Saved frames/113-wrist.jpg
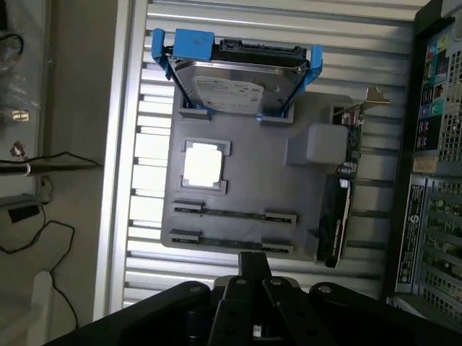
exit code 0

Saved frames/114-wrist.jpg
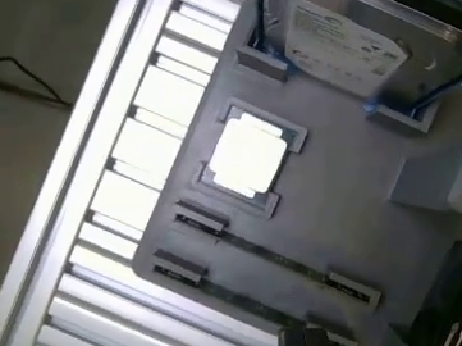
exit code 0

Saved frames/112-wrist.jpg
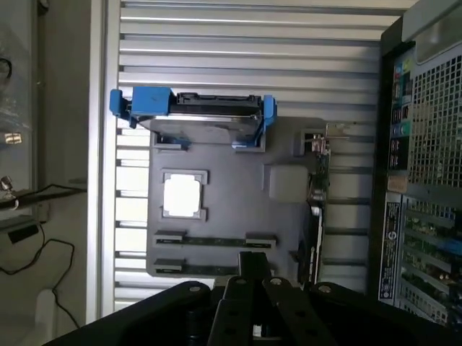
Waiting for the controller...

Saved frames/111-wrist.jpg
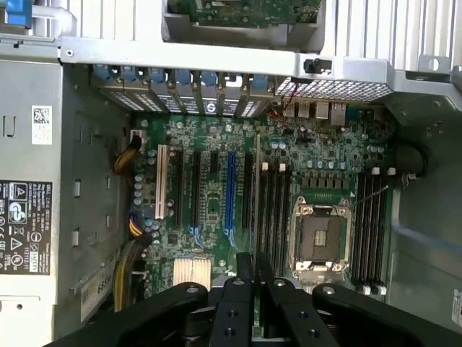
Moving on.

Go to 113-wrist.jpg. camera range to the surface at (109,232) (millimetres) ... 360
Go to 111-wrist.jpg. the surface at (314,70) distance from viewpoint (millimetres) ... 197
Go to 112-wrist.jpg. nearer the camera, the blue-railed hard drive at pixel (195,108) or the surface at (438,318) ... blue-railed hard drive at pixel (195,108)
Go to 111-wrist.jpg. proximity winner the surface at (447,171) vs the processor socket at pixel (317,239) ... surface at (447,171)
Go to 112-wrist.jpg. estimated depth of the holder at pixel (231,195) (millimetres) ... 353
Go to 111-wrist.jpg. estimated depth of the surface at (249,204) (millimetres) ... 348
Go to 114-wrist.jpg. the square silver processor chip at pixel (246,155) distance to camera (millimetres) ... 330
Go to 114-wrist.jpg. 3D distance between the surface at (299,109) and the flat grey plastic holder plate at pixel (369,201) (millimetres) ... 78
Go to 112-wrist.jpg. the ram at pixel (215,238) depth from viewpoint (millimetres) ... 355
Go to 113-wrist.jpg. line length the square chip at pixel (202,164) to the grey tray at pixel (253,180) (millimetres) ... 63
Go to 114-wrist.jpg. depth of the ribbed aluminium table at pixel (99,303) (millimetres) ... 361
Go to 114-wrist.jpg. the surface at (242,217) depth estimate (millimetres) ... 342
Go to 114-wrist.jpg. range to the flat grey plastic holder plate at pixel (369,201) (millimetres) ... 335
